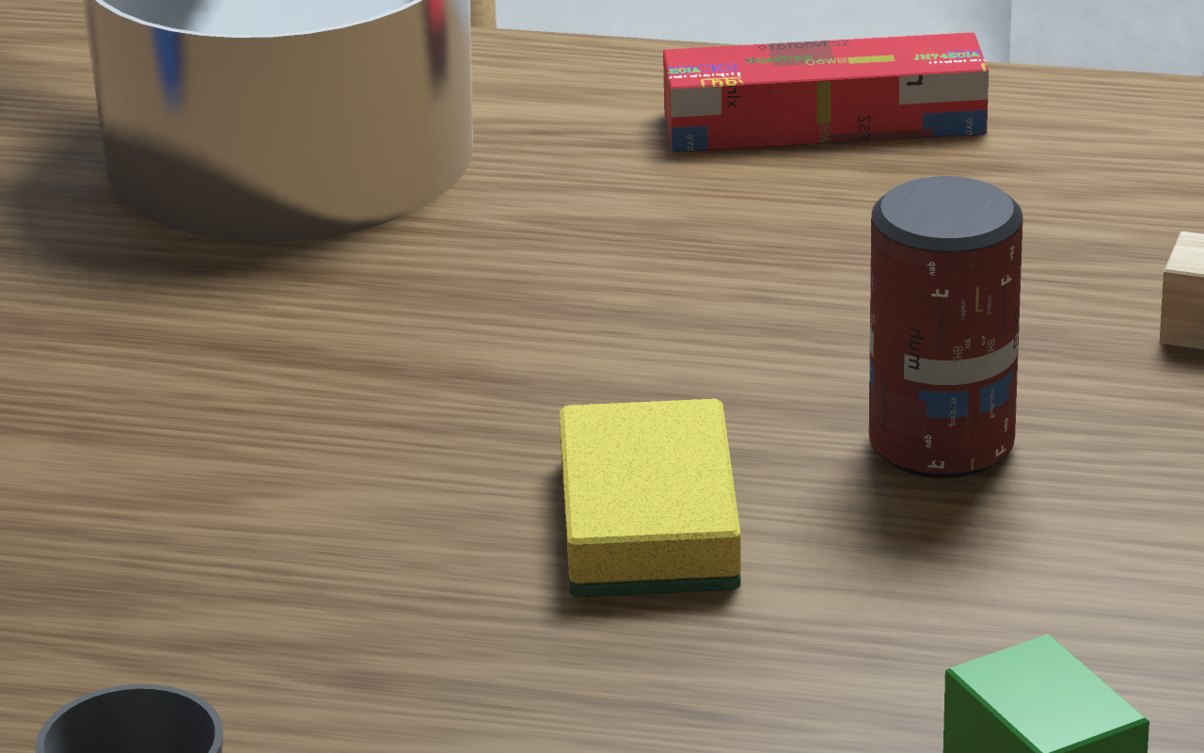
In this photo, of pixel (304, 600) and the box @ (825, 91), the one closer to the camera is pixel (304, 600).
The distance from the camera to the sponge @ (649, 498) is 5.1 feet.
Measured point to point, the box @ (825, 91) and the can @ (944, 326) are 1.1 feet apart.
